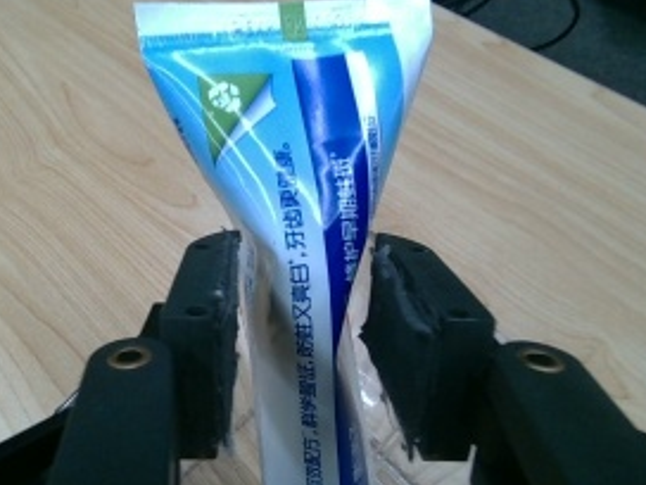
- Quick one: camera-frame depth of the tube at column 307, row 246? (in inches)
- approx. 3.5 inches
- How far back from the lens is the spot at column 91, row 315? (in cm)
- approx. 23.5 centimeters
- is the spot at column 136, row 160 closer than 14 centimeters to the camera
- nope
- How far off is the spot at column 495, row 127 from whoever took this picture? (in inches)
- approx. 12.6 inches
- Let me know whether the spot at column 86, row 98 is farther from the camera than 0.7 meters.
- nope
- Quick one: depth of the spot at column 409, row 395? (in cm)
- approx. 8.4 centimeters
